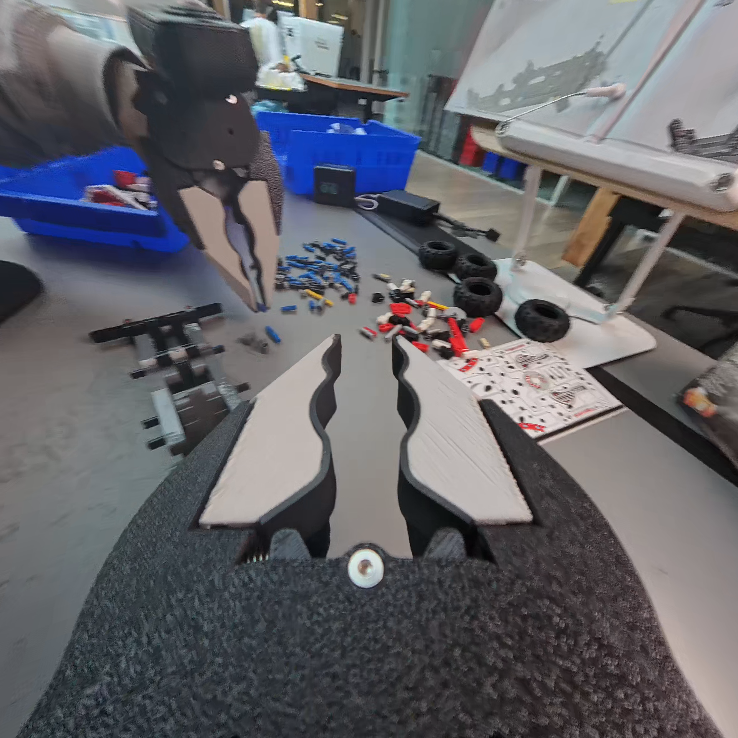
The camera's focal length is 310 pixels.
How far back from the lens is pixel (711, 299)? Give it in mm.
I'd say 2148 millimetres.
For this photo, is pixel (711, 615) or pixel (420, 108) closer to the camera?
The nearer one is pixel (711, 615).
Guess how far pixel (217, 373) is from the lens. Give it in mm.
Roughly 190 millimetres from the viewpoint.
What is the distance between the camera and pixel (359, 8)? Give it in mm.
I'd estimate 4933 millimetres.
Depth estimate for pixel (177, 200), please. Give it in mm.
224 millimetres from the camera.
